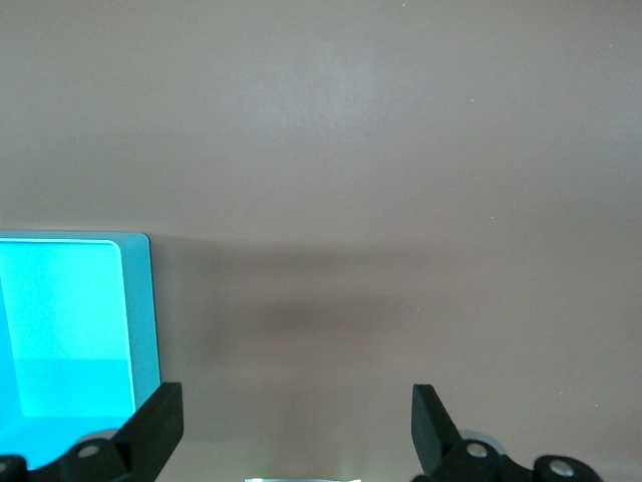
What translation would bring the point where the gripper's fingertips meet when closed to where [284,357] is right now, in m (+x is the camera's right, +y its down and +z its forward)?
(-0.051, 0.112, 0.438)

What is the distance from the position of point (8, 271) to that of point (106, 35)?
360 millimetres

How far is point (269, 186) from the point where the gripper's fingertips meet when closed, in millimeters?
412

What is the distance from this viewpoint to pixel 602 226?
1.845 feet

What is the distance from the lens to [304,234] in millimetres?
560

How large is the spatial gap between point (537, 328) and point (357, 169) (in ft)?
1.220

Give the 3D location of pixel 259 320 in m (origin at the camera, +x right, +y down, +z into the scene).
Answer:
(-0.098, 0.114, 0.589)

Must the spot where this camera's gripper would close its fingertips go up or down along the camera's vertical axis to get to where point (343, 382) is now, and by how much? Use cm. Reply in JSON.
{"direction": "down", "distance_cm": 15.4}

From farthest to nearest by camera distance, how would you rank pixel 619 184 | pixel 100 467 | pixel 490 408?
pixel 490 408
pixel 619 184
pixel 100 467

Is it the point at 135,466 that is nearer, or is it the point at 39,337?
the point at 135,466

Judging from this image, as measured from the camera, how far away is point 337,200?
21.64 inches

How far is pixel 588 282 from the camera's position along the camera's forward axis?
58.1 cm

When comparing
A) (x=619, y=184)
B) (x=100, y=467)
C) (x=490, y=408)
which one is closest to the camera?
(x=100, y=467)

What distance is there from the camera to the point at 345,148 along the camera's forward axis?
534 mm

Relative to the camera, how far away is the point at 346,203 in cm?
55.1

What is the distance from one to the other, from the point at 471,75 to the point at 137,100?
17.63 inches

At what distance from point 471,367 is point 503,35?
0.478 m

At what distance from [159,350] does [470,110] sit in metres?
0.574

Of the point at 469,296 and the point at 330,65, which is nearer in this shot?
the point at 330,65

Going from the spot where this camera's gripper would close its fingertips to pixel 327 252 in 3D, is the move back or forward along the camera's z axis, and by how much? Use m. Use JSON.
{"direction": "forward", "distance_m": 0.402}

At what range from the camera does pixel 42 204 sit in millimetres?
545

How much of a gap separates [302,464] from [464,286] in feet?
1.305

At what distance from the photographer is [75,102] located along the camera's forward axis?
0.516 metres

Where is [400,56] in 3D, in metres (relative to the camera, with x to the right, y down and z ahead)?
(0.101, -0.248, 0.509)

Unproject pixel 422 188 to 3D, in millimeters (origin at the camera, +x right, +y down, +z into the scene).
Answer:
(139, -80, 547)

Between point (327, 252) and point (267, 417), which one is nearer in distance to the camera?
point (327, 252)

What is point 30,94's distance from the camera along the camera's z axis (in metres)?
0.513
